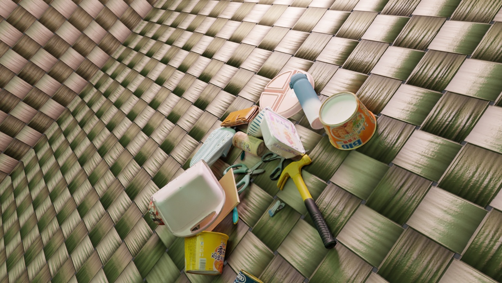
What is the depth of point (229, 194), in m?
1.192
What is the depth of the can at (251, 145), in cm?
125.9
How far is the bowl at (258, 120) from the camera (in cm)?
125.7
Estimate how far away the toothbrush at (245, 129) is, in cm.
133.1
